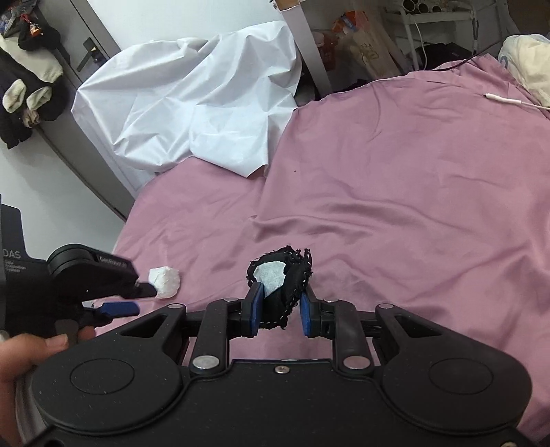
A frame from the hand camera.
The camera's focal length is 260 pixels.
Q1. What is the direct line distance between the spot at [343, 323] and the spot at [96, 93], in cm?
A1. 78.2 centimetres

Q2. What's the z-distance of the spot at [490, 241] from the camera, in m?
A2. 0.160 metres

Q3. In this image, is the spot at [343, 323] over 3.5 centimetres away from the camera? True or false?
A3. true

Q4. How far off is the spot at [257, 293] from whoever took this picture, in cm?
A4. 11.4 centimetres

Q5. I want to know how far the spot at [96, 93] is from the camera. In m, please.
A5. 0.495 metres

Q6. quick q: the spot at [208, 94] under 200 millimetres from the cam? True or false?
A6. false

